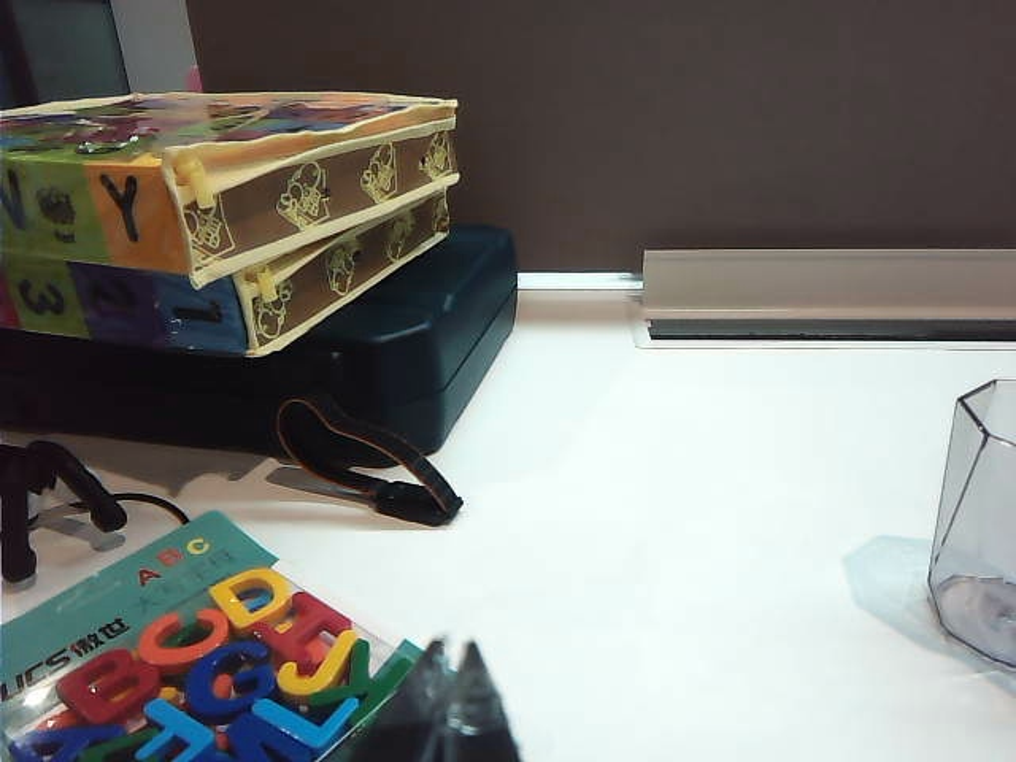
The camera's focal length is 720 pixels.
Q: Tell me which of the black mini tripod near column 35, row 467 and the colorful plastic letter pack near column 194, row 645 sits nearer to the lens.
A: the colorful plastic letter pack
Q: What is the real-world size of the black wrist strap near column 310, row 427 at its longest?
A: 4.8 inches
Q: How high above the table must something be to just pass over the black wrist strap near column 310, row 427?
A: 2.2 inches
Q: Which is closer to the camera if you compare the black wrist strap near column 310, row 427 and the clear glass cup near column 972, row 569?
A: the clear glass cup
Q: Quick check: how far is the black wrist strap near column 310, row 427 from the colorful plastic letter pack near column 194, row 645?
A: 7.1 inches
